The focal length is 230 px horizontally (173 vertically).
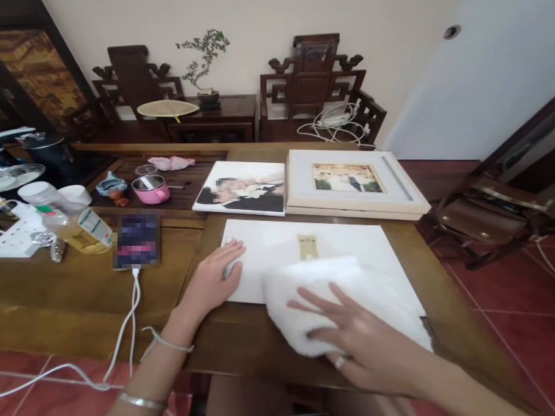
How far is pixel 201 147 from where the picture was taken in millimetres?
859

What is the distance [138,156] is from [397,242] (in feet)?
2.96

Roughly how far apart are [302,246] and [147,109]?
1.28 metres

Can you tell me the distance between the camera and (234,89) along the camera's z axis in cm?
185.9

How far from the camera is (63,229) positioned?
363mm

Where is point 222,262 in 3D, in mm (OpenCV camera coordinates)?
(-90, 114, 373)

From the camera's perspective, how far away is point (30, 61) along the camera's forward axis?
102.0 centimetres

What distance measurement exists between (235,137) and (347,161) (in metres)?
1.18

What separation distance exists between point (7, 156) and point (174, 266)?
2.456ft

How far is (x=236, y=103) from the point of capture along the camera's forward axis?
1303 mm

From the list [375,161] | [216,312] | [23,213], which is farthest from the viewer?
[375,161]

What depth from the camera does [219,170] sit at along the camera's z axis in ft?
2.08

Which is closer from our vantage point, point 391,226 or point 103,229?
point 103,229

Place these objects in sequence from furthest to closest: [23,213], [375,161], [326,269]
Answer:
[375,161], [23,213], [326,269]

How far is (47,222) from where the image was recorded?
1.063ft

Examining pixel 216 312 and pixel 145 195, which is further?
pixel 145 195

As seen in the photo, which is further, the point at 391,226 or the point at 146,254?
the point at 391,226

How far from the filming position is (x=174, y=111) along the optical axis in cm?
113.4

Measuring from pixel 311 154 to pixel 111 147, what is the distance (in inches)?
30.98

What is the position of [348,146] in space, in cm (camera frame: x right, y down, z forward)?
(24.3, -29.1, 86.7)

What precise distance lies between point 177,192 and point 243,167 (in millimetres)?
225

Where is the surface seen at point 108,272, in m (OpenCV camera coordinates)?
(-0.302, 0.154, 0.384)

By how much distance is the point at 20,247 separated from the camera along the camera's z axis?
0.40m
